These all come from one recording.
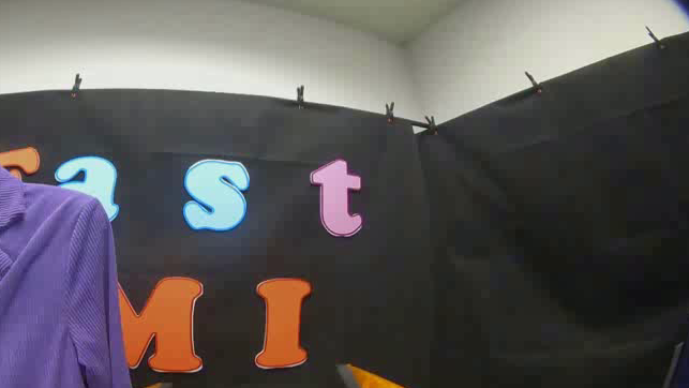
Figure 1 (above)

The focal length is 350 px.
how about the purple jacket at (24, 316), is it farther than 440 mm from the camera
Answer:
nope
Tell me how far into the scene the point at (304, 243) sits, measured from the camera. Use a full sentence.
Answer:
The depth of the point at (304, 243) is 1056 mm.
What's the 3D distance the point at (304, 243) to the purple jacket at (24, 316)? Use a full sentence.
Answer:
In the real scene, the point at (304, 243) and the purple jacket at (24, 316) are separated by 868 mm, point to point.
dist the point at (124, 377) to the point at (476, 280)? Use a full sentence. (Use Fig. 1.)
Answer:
The distance separating the point at (124, 377) and the point at (476, 280) is roughly 1162 mm.
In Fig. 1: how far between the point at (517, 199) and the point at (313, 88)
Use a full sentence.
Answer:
A straight line from the point at (517, 199) to the point at (313, 88) would be 1077 mm long.
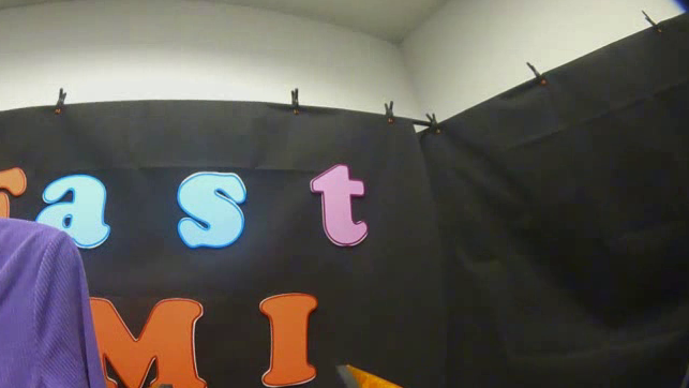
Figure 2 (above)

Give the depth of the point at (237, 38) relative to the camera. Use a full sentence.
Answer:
From where the picture was taken, the point at (237, 38) is about 1529 mm away.
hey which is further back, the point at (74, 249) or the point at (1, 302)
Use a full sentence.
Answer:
From the camera's viewpoint, the farther of the point at (74, 249) and the point at (1, 302) is the point at (74, 249).
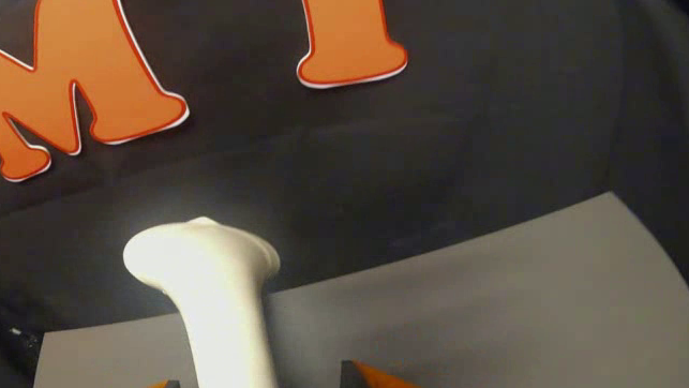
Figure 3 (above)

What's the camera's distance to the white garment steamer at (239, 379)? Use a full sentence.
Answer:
From the viewpoint of this photo, the white garment steamer at (239, 379) is 133 mm away.
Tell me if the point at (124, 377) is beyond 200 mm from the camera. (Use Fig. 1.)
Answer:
yep
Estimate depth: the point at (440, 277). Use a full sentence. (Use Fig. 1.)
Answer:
The range from the camera to the point at (440, 277) is 1268 mm.
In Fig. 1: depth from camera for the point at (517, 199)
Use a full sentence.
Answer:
In camera coordinates, the point at (517, 199) has a depth of 1139 mm.
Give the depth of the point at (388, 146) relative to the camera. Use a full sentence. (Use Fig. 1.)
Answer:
The point at (388, 146) is at a depth of 1354 mm.
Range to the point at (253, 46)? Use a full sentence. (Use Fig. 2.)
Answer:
The point at (253, 46) sits 1551 mm from the camera.
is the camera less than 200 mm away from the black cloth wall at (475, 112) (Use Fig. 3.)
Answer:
nope
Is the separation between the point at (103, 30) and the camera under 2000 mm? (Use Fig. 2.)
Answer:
yep
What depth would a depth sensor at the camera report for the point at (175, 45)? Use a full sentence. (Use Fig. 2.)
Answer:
As far as I can tell, the point at (175, 45) is 1333 mm from the camera.
